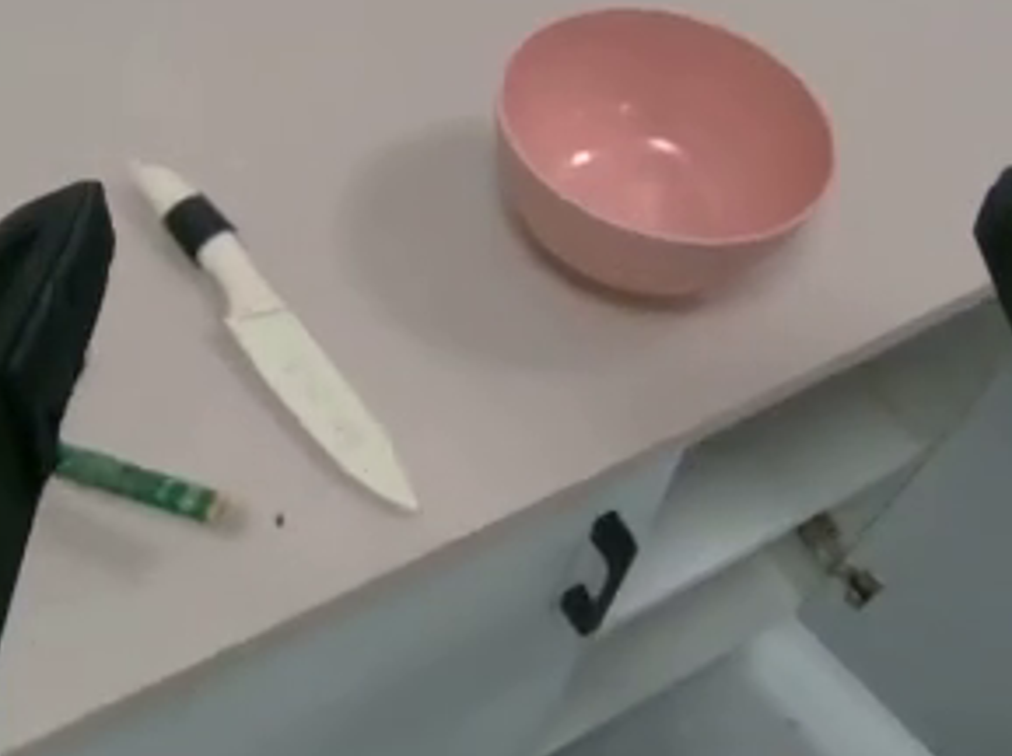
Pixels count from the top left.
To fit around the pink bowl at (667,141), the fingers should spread 0.142 m.
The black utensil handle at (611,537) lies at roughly 0.560 m from the camera.
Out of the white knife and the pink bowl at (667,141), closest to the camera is the white knife.
